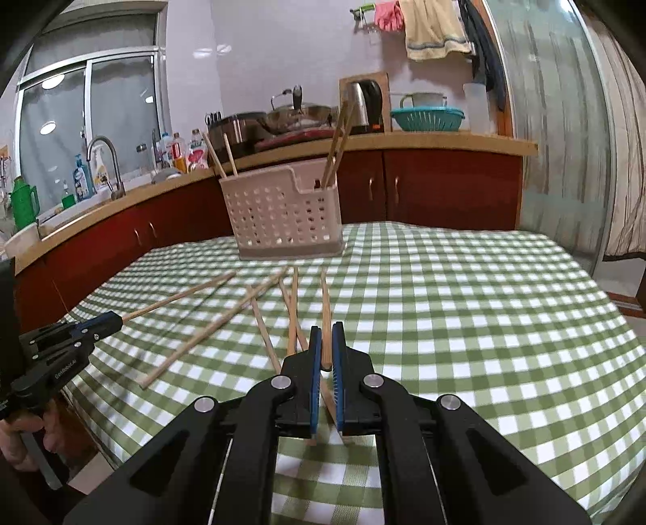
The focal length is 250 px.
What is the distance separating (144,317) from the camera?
294 millimetres

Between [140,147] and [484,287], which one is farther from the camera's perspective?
[140,147]

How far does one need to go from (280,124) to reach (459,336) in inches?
39.32

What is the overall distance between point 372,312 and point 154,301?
0.336 m

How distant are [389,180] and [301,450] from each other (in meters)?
0.632

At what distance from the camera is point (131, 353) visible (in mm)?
223

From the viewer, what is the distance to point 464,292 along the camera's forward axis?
0.251 meters

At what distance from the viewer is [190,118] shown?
1.230 metres

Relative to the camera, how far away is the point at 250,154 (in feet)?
3.342

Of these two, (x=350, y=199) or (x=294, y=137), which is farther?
(x=294, y=137)

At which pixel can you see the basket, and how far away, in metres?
(282, 214), 0.360 metres

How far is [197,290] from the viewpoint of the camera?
13.32 inches

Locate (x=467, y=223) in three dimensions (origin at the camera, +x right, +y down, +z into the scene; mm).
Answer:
(369, -126, 560)

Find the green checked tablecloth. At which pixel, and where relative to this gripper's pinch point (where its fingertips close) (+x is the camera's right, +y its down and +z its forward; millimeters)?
(464, 303), offset (149, -3, 108)

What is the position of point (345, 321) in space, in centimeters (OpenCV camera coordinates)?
(2.1, 4.9, 24.4)

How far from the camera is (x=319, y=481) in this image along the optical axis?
0.358ft

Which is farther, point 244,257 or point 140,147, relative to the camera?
point 140,147

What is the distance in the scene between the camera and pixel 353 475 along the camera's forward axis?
0.111 meters

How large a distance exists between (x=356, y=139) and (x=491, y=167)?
0.356 m
